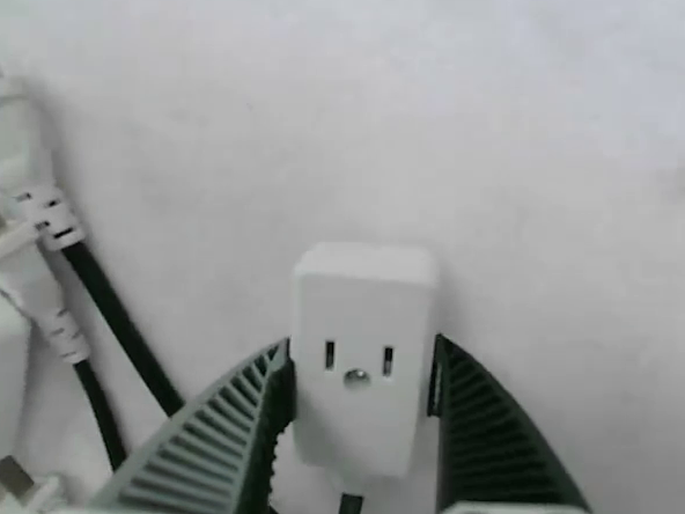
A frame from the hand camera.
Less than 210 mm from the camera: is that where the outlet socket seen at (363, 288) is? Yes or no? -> Yes
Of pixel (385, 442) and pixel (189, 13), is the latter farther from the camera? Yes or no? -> No
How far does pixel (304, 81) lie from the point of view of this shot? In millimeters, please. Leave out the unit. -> 105
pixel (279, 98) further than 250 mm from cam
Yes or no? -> No
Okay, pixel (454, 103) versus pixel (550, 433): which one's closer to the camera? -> pixel (454, 103)
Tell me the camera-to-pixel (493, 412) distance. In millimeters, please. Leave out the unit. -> 100
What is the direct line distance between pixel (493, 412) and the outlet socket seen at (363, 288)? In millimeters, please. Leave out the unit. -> 34
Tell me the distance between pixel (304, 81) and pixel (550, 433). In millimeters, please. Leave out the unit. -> 108
